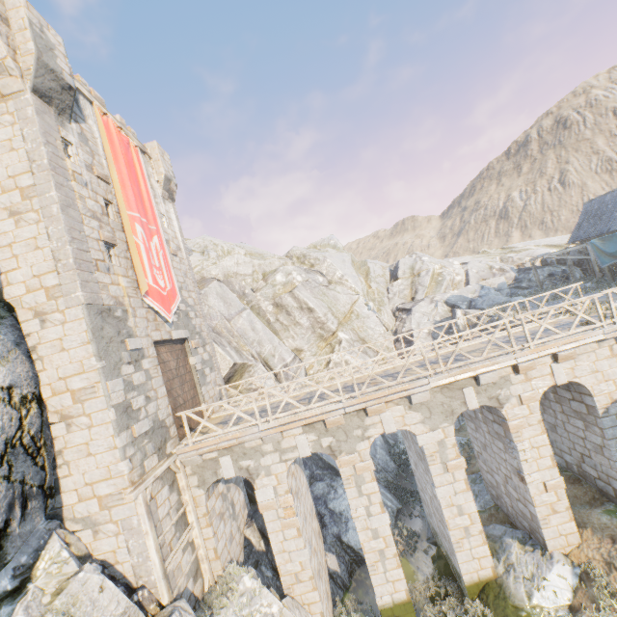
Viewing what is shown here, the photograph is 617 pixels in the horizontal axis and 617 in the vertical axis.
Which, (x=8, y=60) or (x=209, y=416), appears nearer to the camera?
(x=8, y=60)

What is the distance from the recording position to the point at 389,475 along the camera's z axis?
1912cm

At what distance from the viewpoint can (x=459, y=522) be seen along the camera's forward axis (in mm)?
10516

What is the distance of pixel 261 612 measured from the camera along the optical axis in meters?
9.36

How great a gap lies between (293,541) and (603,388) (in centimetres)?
1186

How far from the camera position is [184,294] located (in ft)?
51.7

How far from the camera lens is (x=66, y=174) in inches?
373

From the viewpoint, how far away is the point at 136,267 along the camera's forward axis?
11.6m

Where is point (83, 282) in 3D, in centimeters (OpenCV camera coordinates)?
(-648, -74, 888)

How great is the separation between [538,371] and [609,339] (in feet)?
8.68

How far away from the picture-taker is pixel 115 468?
334 inches

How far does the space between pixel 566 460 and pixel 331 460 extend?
10873 mm

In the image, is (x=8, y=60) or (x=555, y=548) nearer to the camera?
(x=8, y=60)

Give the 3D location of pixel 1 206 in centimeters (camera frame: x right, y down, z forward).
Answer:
(-885, -293, 889)

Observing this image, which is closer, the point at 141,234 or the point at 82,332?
the point at 82,332

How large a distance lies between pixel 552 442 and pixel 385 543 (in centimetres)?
875

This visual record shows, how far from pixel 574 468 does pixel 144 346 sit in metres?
17.5

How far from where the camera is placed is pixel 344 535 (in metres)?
14.6

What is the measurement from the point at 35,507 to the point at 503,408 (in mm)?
13627

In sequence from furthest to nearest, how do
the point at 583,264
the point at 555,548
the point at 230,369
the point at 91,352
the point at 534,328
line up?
the point at 583,264, the point at 230,369, the point at 534,328, the point at 555,548, the point at 91,352

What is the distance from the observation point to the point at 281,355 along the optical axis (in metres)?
23.7

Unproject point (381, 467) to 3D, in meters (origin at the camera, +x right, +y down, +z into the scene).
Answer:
(4.60, 10.02, 19.48)

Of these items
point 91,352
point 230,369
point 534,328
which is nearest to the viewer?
point 91,352
